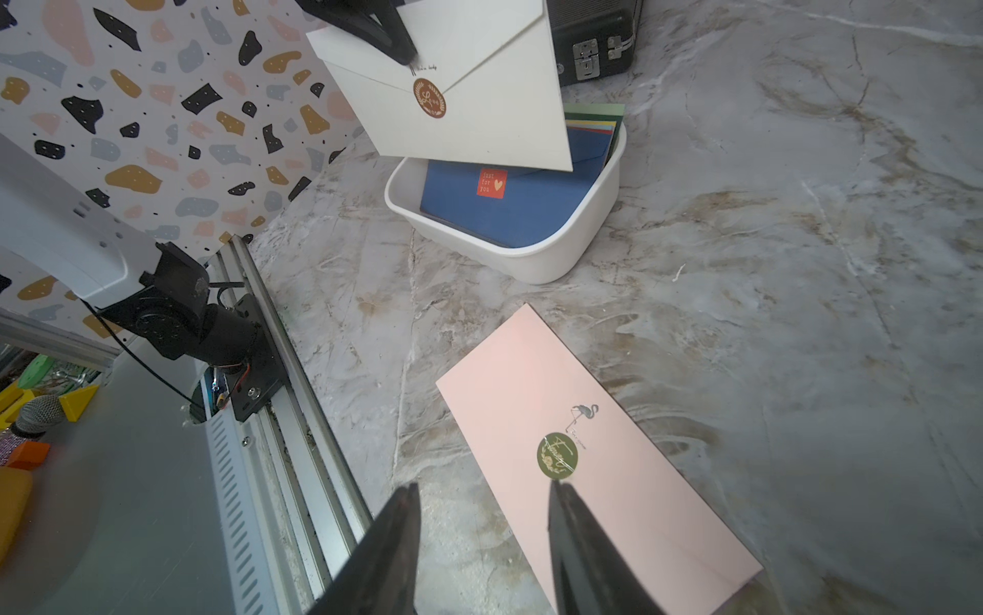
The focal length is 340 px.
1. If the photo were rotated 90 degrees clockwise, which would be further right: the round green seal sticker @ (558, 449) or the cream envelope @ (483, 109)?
The cream envelope.
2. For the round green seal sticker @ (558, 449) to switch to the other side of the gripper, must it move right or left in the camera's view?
Left.
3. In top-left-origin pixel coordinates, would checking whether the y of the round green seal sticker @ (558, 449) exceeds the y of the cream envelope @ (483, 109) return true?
Yes.
